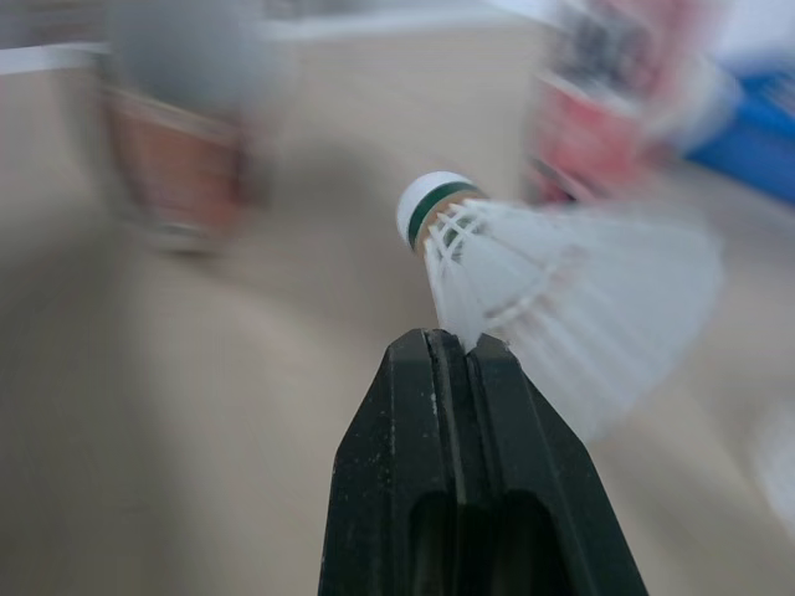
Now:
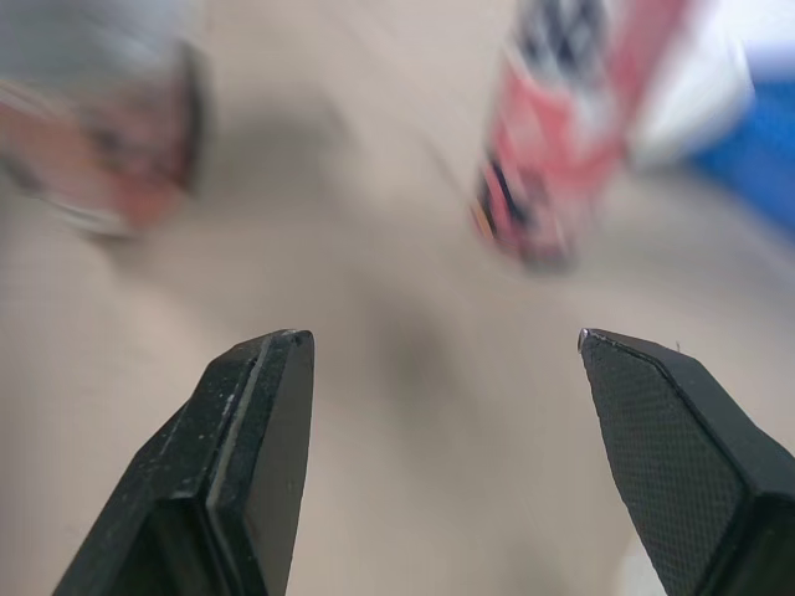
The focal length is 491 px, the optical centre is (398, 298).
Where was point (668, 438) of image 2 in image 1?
on the gripper
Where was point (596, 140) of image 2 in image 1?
[647, 138]
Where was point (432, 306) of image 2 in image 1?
hidden
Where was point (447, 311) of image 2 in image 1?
hidden
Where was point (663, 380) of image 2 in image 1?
on the gripper
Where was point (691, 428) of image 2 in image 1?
on the gripper
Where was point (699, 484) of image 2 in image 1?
on the gripper
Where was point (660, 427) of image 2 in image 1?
on the gripper
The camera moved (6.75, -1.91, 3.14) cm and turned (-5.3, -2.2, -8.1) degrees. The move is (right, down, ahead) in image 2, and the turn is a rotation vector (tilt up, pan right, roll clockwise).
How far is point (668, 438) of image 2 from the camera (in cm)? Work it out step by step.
Match in image 1: it moves with the camera, so can't triangulate
Depth ≈ 7.0 cm
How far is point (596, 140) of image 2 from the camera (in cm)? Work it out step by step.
Match in image 1: (647, 138)
Lens distortion: small
Without the rotation = (647, 138) rotated by (5.3, 2.2, 8.1) degrees = (704, 123)
Parallax in x = 704 − 596 = 108 px
Pixels from centre = 704 − 398 = 306 px
Depth = (focal length × move right − pixels from centre × move ahead) / parallax = (491 × 6.75 − 306 × 3.14) / 108 = (3314.25 − 960.84) / 108 = 2353.41 / 108 = 21.8 cm
